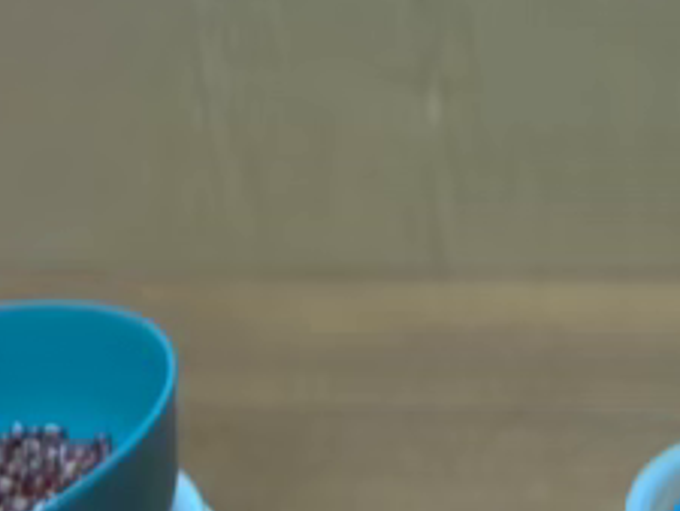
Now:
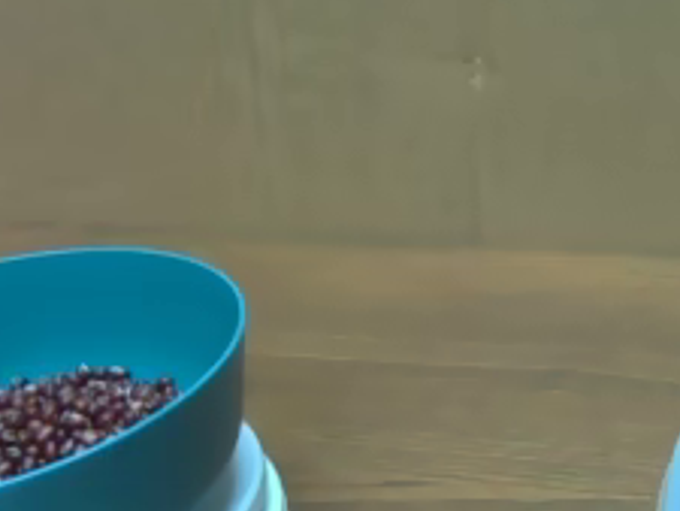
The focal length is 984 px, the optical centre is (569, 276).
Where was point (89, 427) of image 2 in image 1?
[19, 494]
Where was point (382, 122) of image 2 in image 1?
[337, 152]
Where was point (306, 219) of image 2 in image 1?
[264, 253]
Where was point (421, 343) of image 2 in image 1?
[380, 381]
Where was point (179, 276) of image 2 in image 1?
[112, 331]
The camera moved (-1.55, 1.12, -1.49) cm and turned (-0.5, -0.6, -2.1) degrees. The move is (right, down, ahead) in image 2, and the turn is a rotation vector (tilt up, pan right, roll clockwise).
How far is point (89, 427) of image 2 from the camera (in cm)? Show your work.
Same point in image 1: (19, 494)
Lens distortion: small
Corrected for the turn = (19, 494) rotated by (0.5, 0.6, 2.1) degrees = (26, 464)
Shift in x = 26 - 89 = -63 px
Pixels from centre = 26 - 569 = -543 px
Depth = (focal length · move right - pixels from centre · move ahead) / shift = (984 · (-1.55) - (-543) · (-1.49)) / (-63) = (-1525.2 - 809.07) / (-63) = -2334.27 / (-63) = 37.1 cm
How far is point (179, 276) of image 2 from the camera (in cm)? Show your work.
Same point in image 1: (112, 331)
Lens distortion: small
Corrected for the turn = (112, 331) rotated by (0.5, 0.6, 2.1) degrees = (123, 306)
Shift in x = 123 - 179 = -56 px
Pixels from centre = 123 - 569 = -446 px
Depth = (focal length · move right - pixels from centre · move ahead) / shift = (984 · (-1.55) - (-446) · (-1.49)) / (-56) = (-1525.2 - 664.54) / (-56) = -2189.74 / (-56) = 39.1 cm
